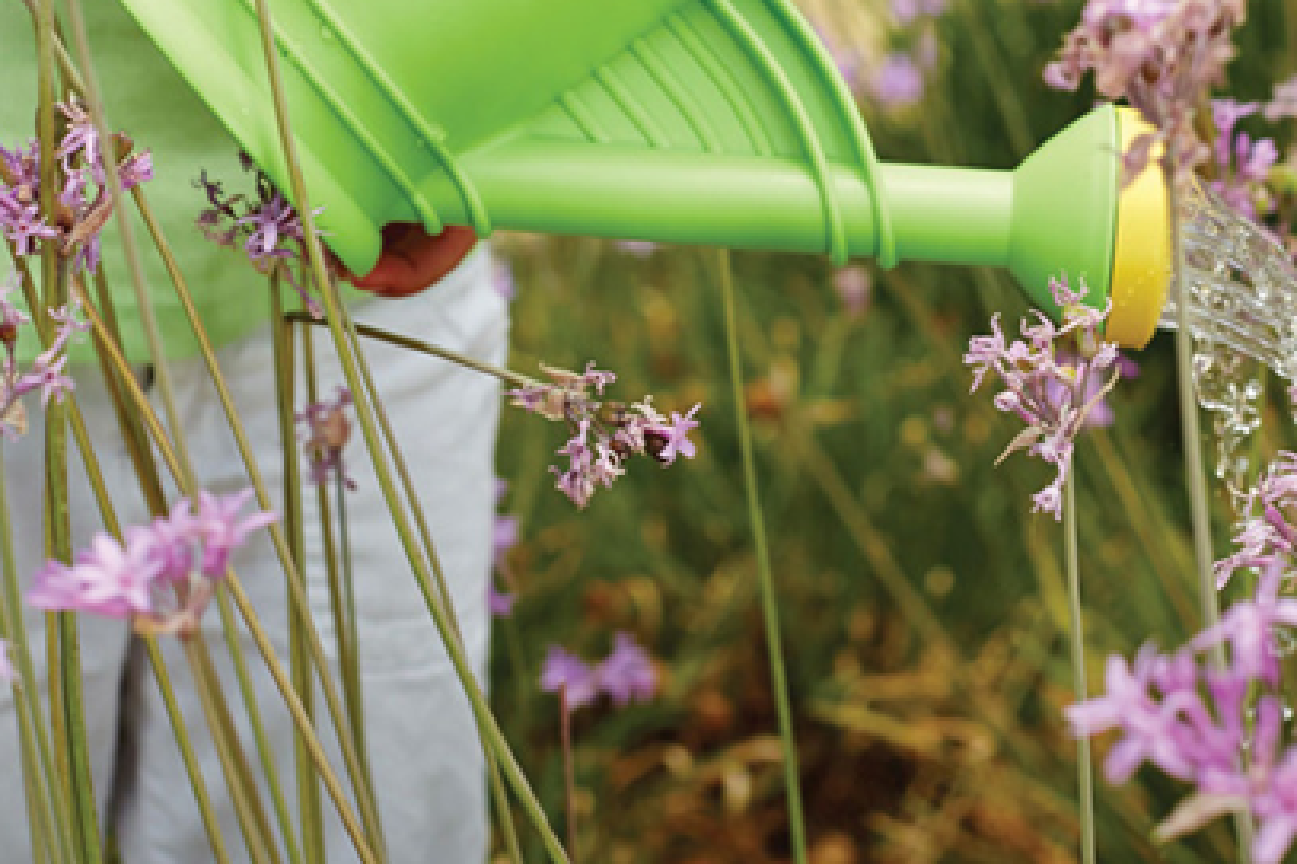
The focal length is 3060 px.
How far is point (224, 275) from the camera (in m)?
0.79
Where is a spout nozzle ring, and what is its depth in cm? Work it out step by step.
Location: (1139, 243)
Opposite edges: (1139, 116), (1139, 349)
Apparent span = 349 - 116 = 233 px
Actual span ≈ 4.4 cm
Depth = focal length · actual span / apparent span = 3060 · 4.4 / 233 = 57.8 cm
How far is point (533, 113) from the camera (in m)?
0.63
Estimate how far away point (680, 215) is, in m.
0.61
